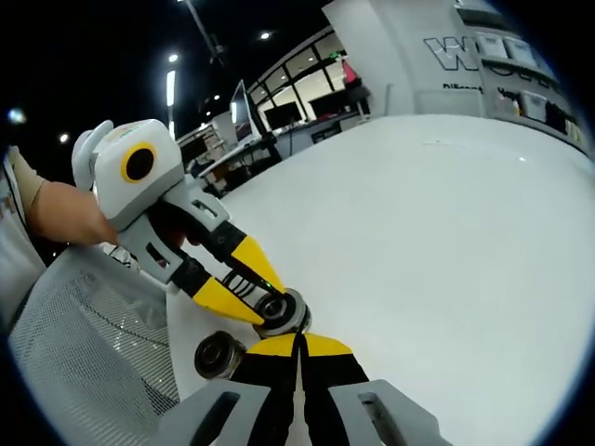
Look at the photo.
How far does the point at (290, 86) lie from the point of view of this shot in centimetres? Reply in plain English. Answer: Roughly 324.1 centimetres.
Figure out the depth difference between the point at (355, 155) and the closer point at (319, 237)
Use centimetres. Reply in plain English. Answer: About 19.9 centimetres.
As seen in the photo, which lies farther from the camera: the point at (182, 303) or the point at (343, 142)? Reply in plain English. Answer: the point at (343, 142)
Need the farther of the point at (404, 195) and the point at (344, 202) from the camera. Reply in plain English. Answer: Farther: the point at (344, 202)
